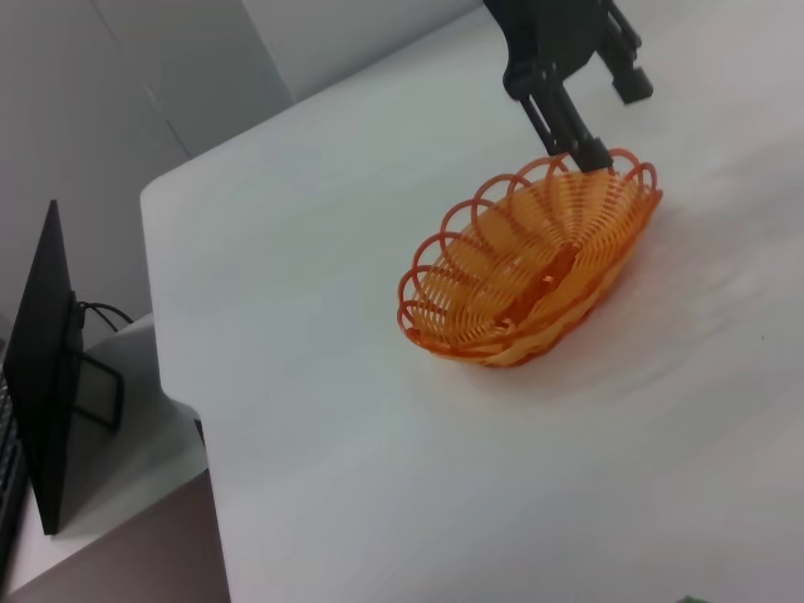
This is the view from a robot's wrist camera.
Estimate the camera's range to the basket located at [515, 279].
about 49.6 cm

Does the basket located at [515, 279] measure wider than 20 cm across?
no

